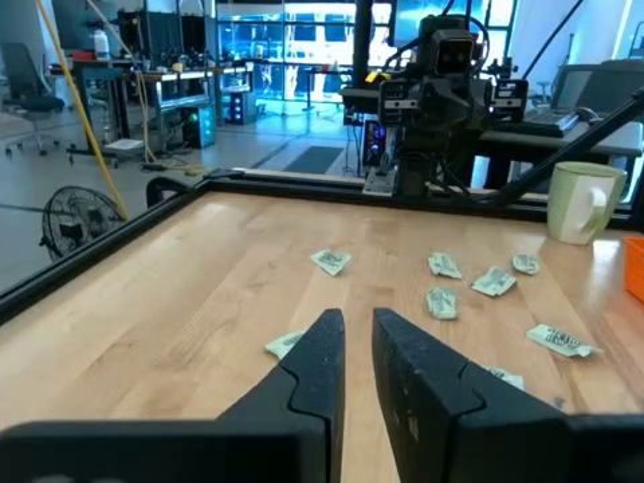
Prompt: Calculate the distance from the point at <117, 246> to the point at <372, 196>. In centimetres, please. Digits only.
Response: 41.4

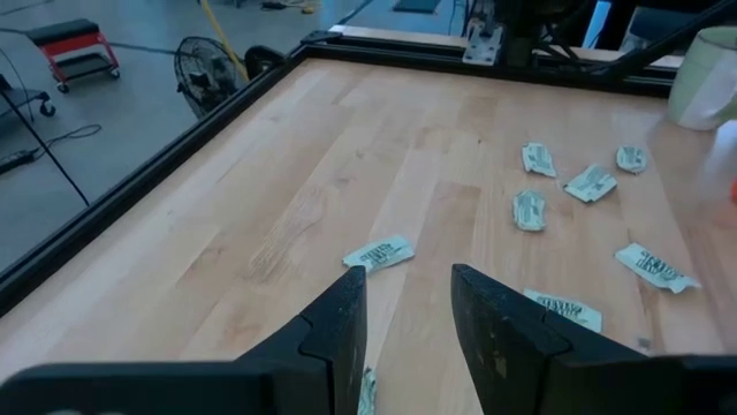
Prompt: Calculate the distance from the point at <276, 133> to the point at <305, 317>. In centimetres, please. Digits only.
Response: 45.9

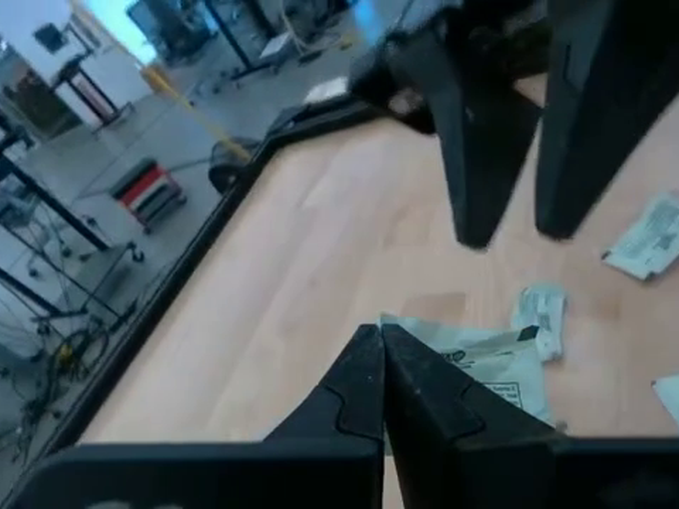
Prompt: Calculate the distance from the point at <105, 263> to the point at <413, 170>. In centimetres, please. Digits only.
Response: 297.6

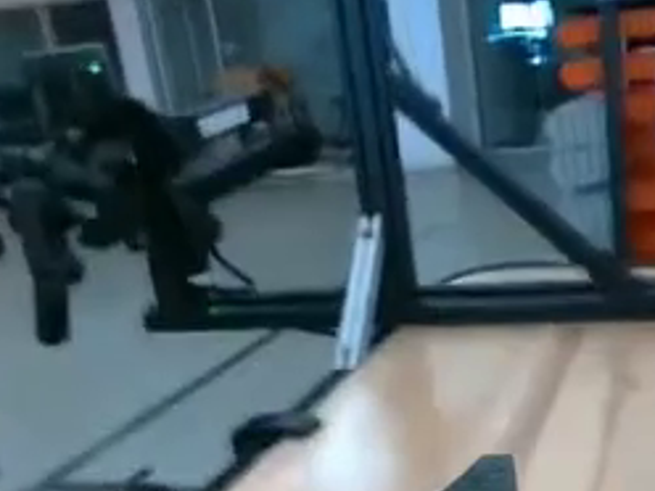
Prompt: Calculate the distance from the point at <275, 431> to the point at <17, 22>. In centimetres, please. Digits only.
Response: 479.0

